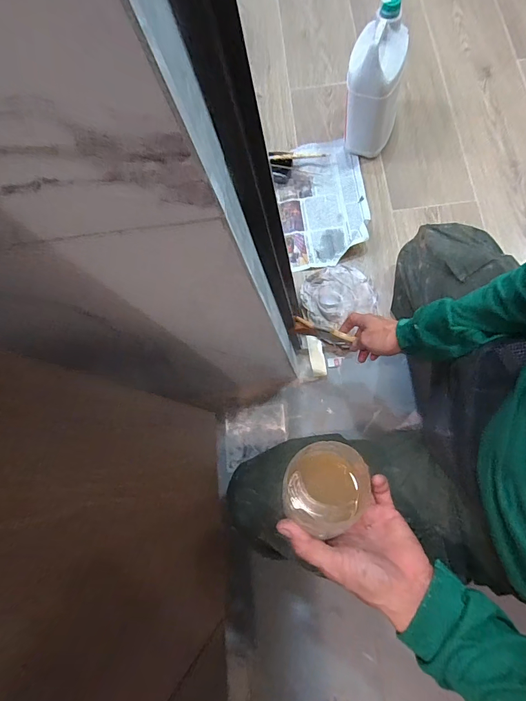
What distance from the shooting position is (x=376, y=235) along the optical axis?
2.777ft

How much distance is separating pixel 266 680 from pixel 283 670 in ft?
0.110

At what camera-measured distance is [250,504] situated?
0.552 metres

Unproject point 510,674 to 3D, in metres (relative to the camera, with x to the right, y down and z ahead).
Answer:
(0.194, 0.252, 0.252)

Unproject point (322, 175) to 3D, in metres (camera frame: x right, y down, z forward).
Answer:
(0.163, -0.441, 0.912)

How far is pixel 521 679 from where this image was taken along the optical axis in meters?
0.249

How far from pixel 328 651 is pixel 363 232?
0.856 meters

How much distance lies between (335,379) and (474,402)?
0.375m

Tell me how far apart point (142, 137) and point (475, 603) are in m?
0.410

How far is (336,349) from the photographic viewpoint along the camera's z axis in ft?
2.629

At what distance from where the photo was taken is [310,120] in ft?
3.260

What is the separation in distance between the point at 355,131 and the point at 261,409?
2.297 feet

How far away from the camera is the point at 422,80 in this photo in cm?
96.3

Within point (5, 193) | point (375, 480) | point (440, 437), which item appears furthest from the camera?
point (440, 437)

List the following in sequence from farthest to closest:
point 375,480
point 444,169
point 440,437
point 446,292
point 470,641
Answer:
point 444,169
point 446,292
point 440,437
point 375,480
point 470,641

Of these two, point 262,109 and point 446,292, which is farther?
point 262,109

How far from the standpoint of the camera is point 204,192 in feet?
0.786

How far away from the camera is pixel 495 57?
961 millimetres

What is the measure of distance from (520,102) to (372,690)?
141.9 centimetres

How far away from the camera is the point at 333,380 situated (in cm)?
79.0

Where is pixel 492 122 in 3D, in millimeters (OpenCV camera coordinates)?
(630, -620, 909)

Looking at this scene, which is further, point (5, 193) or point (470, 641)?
point (470, 641)

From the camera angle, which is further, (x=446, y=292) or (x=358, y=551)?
(x=446, y=292)
